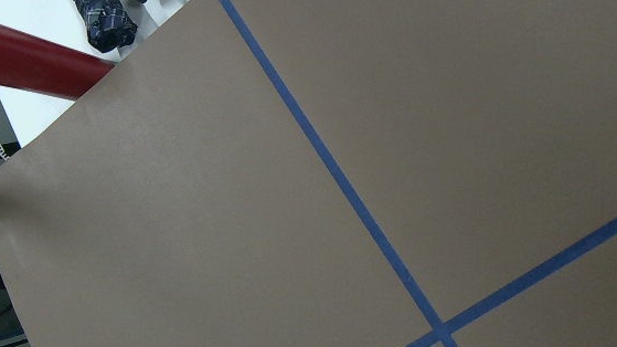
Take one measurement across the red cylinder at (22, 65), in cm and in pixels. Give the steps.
Actual size ≈ 6.0 cm
Endpoints: (15, 88), (32, 37)
Size in the image = √((32 − 15)² + (88 − 37)²) = 54 px
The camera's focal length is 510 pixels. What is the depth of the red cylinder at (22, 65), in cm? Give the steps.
Distance from the camera = focal length × actual size / size in the image = 510 × 6.0 / 54 = 56.7 cm
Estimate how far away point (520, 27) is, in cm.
42.9
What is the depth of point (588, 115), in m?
0.41
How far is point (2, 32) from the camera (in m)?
0.54
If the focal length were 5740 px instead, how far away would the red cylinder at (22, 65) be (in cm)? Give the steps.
Distance from the camera = focal length × actual size / size in the image = 5740 × 6.0 / 54 = 637.8 cm
